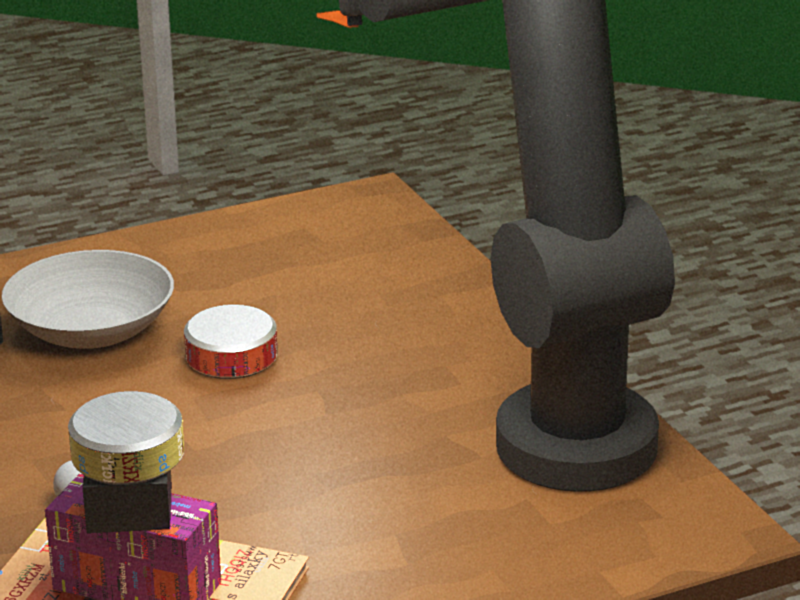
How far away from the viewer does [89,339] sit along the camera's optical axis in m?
2.085

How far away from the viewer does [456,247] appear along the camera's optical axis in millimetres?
2302

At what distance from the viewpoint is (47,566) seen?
5.907 ft

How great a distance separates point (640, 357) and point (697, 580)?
221.1cm

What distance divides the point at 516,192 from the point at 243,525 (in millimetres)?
2769

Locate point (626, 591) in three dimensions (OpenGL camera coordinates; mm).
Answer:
(177, -228, -1779)

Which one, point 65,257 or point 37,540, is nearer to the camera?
point 37,540

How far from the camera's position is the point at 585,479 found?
1.894m

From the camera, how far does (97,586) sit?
1.753 meters

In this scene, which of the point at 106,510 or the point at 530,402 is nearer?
the point at 106,510

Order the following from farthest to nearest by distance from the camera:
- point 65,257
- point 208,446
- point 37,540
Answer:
1. point 65,257
2. point 208,446
3. point 37,540

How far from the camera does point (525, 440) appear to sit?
6.269ft

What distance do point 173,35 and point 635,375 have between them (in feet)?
6.089

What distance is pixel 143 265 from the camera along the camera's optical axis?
2.195 metres

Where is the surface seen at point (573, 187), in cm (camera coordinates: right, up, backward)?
(13.9, 9.0, -182.0)

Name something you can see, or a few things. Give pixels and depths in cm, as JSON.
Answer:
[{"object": "box", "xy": [134, 553], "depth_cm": 172.3}, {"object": "bowl", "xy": [88, 297], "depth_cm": 220.0}]

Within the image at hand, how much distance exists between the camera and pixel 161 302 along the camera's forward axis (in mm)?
2152

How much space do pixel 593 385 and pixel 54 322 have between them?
56.4cm
